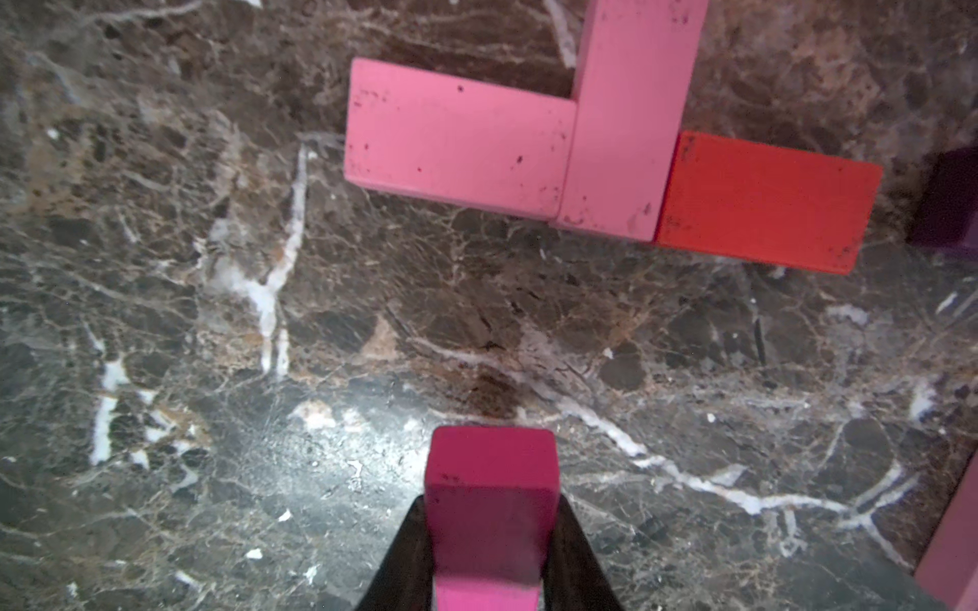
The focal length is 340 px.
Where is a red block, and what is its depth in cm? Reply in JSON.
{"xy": [762, 201], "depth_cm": 10.0}
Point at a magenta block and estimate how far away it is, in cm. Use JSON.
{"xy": [492, 497], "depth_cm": 7.6}
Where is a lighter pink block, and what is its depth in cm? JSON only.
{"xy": [629, 116], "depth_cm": 9.6}
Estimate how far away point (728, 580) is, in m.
0.141
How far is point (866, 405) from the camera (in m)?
0.128
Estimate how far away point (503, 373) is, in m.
0.122
